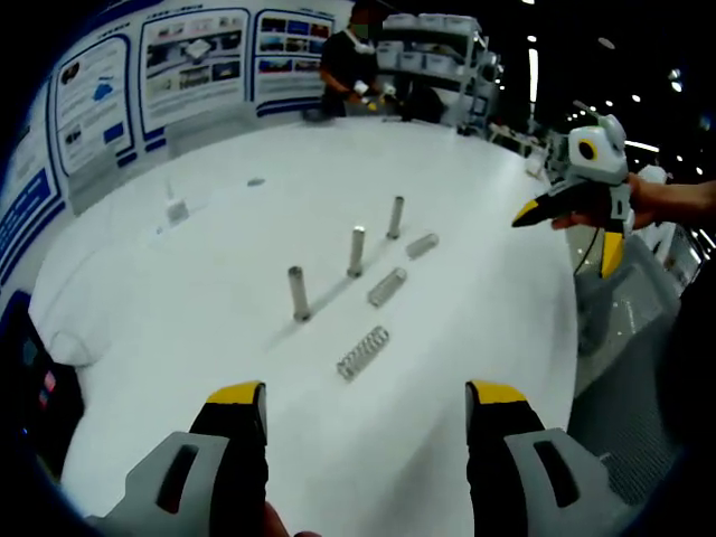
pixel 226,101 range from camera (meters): 1.351
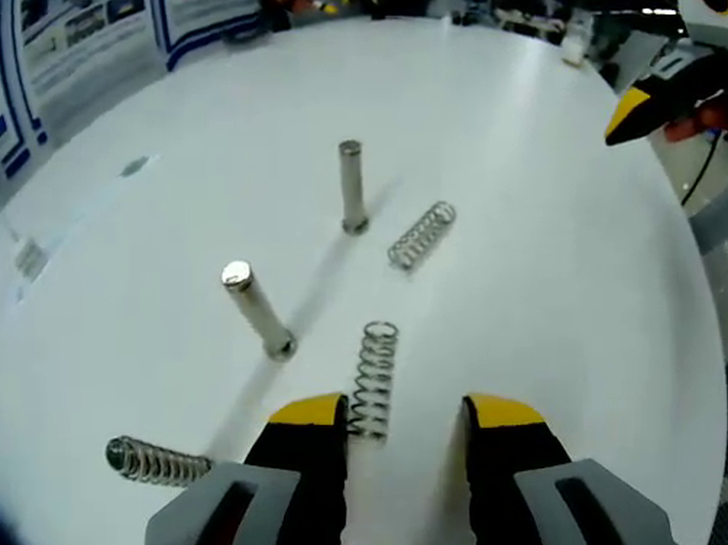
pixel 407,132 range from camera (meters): 0.268
